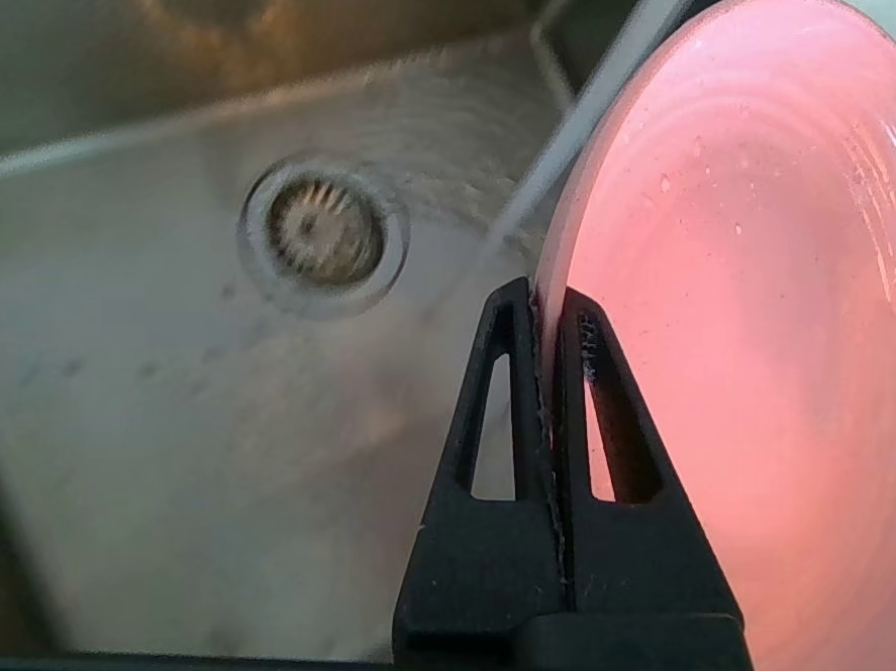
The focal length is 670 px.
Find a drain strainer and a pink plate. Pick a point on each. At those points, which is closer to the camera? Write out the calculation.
Drain strainer: at (323, 221), depth ≈ 47.6 cm
Pink plate: at (764, 236), depth ≈ 19.0 cm
Compare the depths: 19.0 < 47.6
Answer: pink plate
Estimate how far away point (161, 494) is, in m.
0.40
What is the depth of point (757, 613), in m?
0.18
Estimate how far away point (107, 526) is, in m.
0.39
